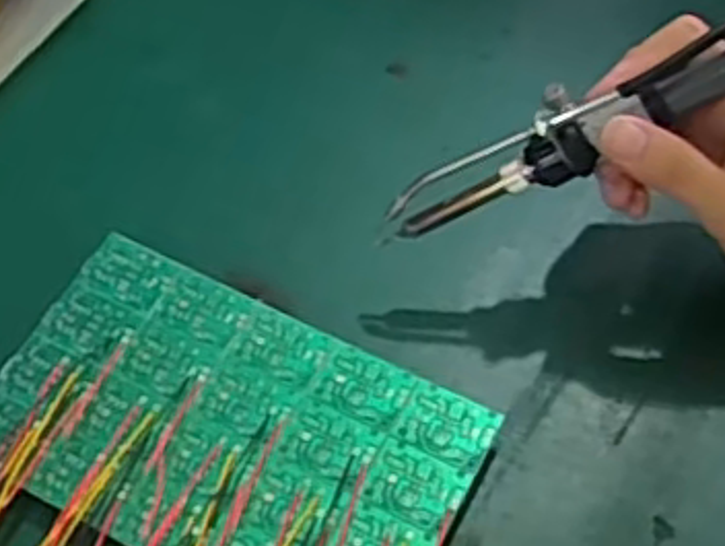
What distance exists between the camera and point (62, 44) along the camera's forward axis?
553mm

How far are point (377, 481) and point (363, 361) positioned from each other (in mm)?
47

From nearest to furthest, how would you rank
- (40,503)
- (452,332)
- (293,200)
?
(40,503) → (452,332) → (293,200)

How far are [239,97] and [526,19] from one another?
141 mm

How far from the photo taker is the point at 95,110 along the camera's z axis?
521 mm

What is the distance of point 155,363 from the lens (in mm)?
445

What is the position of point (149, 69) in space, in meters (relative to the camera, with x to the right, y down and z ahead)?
(-0.097, -0.093, 0.534)

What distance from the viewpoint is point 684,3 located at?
55.8 centimetres

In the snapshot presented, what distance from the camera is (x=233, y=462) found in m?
0.42

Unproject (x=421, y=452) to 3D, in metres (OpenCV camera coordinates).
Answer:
(0.021, 0.064, 0.422)

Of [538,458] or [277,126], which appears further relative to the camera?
[277,126]

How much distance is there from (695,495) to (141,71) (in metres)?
0.30

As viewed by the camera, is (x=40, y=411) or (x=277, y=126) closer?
(x=40, y=411)

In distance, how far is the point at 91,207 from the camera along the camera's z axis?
49.8 cm

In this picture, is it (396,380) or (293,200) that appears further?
(293,200)

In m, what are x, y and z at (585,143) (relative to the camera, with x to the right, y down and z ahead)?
(0.079, -0.046, 0.411)

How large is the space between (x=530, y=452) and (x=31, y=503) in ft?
0.59

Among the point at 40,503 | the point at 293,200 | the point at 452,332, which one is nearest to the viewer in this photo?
the point at 40,503

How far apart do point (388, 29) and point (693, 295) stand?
7.37 inches

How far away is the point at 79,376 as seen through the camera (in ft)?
1.45

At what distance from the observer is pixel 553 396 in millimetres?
446

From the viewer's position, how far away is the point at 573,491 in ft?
1.41

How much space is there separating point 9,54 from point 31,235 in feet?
0.36
